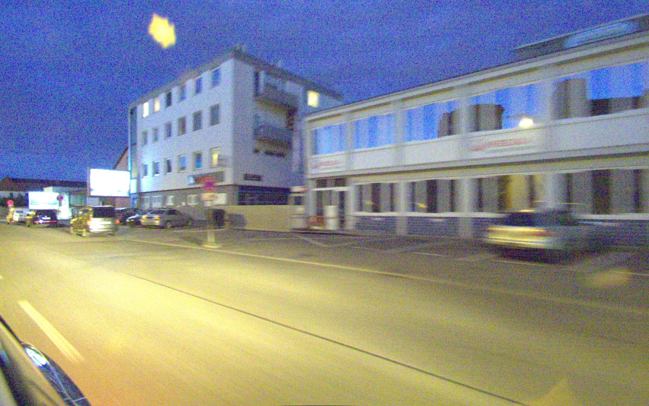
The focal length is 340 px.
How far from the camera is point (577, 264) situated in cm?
872

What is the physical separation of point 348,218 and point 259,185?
36.1ft

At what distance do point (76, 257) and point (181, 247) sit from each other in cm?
415

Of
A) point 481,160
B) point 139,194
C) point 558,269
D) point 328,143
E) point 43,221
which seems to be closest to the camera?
point 558,269

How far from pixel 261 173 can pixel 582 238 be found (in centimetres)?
2165

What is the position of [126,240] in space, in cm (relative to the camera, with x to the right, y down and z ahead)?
(-1038, 201, 1815)

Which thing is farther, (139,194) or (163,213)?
(139,194)

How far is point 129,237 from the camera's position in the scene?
19.8m

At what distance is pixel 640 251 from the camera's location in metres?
10.1

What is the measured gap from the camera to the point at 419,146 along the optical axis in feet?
50.7

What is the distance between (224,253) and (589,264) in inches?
431

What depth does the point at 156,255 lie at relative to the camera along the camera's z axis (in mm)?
11055

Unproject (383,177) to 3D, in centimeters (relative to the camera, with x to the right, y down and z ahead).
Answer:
(324, -118, 1701)

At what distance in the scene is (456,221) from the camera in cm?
1463

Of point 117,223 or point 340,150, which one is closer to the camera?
point 340,150

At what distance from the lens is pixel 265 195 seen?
34238mm

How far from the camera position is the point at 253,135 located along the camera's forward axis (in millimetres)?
26673

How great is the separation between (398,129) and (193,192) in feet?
65.5

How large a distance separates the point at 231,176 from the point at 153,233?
6.93 meters

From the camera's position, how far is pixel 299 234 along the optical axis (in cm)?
1753

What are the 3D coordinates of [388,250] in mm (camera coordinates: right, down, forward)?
(2407, 1661, 11832)

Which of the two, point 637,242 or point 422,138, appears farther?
point 422,138

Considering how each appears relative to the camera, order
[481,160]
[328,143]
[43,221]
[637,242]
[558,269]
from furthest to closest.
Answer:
1. [43,221]
2. [328,143]
3. [481,160]
4. [637,242]
5. [558,269]
